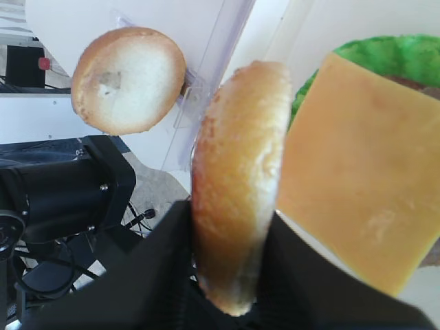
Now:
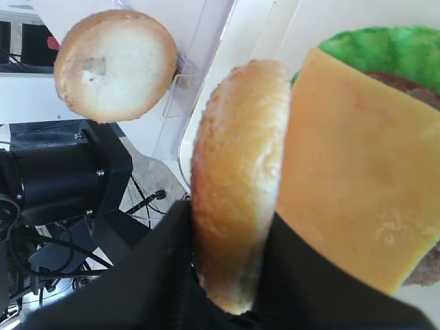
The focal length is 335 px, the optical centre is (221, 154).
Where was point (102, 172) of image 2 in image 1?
[106, 187]
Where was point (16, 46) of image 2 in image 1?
[1, 69]
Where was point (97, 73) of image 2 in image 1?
[112, 87]
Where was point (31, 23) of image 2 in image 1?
[18, 44]
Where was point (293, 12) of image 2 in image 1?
[300, 26]
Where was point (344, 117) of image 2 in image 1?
[361, 115]
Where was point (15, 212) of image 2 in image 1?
[21, 228]
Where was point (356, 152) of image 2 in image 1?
[374, 147]
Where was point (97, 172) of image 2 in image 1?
[100, 186]
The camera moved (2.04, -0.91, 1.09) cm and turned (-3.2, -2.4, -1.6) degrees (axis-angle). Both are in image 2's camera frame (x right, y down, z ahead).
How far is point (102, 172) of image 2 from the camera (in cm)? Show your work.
Match in image 1: (106, 187)
Lens distortion: small
Without the rotation = (106, 187) rotated by (3.2, 2.4, 1.6) degrees = (121, 165)
Disparity in x = 121 - 102 = 19 px
Pixels from centre = 121 - 221 = -100 px
Depth = (focal length * move right - pixels from centre * move ahead) / disparity = (335 * 2.04 - (-100) * 1.09) / 19 = (683.4 - (-109)) / 19 = 792.4 / 19 = 41.7 cm
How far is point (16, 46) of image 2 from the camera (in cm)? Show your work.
Match in image 1: (1, 69)
Lens distortion: small
Without the rotation = (1, 69) rotated by (3.2, 2.4, 1.6) degrees = (20, 45)
Disparity in x = 20 - 16 = 4 px, too small to triangulate
Estimated depth ~ 234.1 cm
